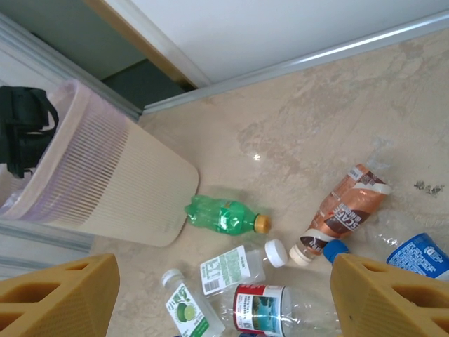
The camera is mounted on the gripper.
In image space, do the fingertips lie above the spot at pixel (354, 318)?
Yes.
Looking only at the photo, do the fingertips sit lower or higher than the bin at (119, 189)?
Lower.
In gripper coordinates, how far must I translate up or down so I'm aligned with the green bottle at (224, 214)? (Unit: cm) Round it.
Down: 22 centimetres.
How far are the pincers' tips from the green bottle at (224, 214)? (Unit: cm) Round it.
Roughly 39 centimetres.
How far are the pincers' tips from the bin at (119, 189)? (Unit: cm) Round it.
Roughly 39 centimetres.
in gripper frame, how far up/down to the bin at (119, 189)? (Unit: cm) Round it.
Down: 16 centimetres.
